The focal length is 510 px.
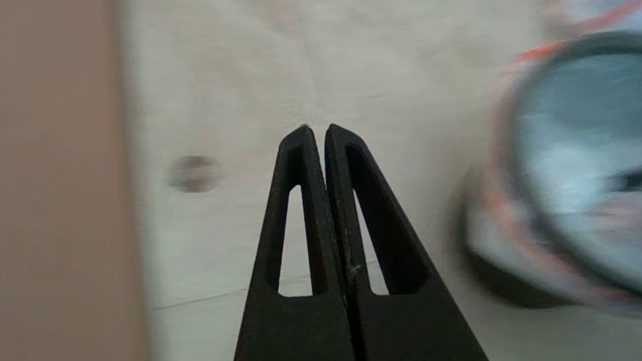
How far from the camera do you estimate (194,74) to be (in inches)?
31.52

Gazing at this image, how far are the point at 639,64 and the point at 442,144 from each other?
0.301m

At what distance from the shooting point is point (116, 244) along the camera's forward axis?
0.607 m

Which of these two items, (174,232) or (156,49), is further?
(156,49)

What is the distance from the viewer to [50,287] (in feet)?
1.474

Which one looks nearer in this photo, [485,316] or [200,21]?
[485,316]

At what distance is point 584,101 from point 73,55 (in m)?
0.572

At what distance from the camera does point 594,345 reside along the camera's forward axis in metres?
0.691

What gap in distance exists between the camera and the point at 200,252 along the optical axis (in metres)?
0.699

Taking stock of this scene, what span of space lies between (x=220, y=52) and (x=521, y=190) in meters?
0.556

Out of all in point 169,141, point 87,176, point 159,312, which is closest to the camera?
point 87,176

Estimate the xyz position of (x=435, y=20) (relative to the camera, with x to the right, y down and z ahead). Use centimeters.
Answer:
(19.2, -27.2, 87.0)

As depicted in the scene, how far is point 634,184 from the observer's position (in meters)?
0.547

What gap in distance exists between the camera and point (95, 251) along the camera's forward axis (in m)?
0.537

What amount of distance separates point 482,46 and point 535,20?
0.110 metres

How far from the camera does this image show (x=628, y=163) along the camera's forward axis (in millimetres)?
557

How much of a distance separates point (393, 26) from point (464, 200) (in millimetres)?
321

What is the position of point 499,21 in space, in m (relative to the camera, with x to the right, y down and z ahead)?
(0.298, -0.270, 0.875)

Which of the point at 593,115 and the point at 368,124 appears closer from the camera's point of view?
the point at 593,115

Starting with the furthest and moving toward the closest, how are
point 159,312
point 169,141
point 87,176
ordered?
point 169,141
point 159,312
point 87,176

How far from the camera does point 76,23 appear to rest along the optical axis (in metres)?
0.610

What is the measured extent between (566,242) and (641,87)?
0.735 feet

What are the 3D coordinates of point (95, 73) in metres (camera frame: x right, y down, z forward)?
(-0.301, -0.143, 0.648)
